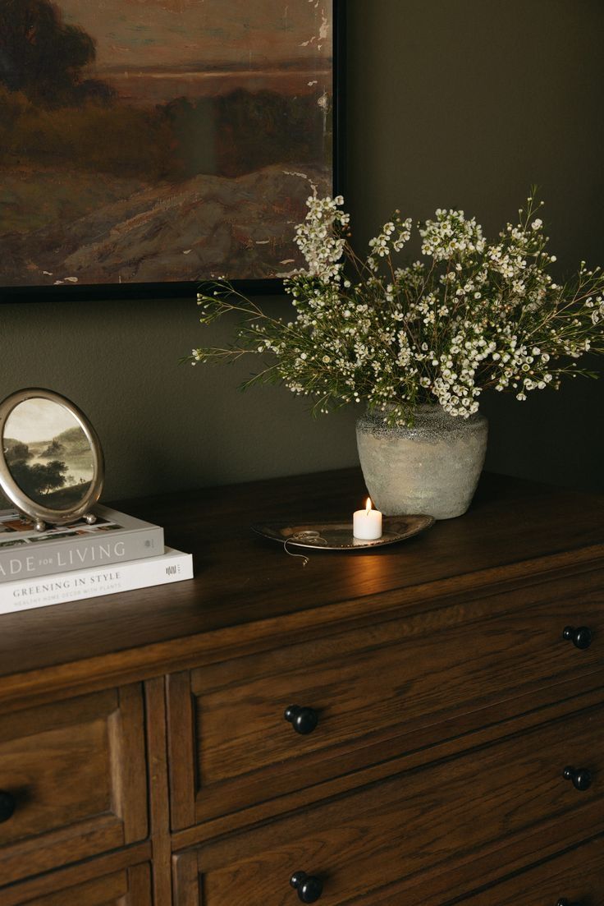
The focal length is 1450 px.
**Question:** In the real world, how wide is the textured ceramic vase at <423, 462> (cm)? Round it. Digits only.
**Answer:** 18

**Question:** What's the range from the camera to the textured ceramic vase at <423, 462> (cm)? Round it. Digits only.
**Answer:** 212

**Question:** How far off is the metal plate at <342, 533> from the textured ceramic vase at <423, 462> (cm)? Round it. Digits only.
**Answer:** 17

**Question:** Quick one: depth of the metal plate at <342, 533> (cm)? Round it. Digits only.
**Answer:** 205

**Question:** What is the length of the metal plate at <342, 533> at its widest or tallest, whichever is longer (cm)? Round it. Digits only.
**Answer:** 25

